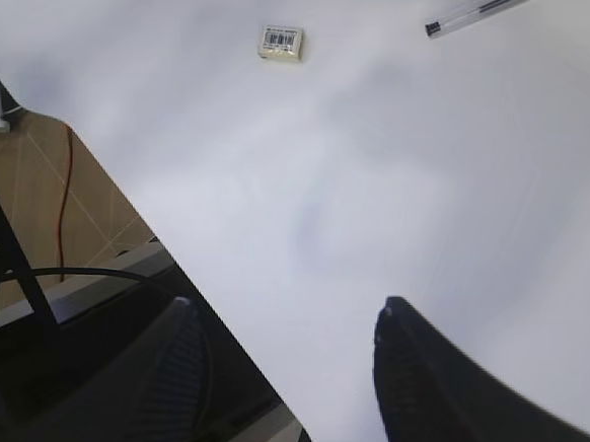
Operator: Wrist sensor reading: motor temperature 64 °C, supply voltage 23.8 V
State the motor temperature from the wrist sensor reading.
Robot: 64 °C
Operator: is the eraser at column 282, row 41 further away than 50 cm from cam
Reply YES or NO.
Robot: NO
Operator: Estimate the camera's range to the spot at pixel column 305, row 188. Round it.
Robot: around 37 cm
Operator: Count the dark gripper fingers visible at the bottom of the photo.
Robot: Two
Operator: Depth reading at the spot at pixel column 329, row 43? Round it.
Robot: around 38 cm
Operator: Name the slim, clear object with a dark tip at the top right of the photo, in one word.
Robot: Pen
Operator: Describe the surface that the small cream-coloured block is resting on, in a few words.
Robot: A white tabletop
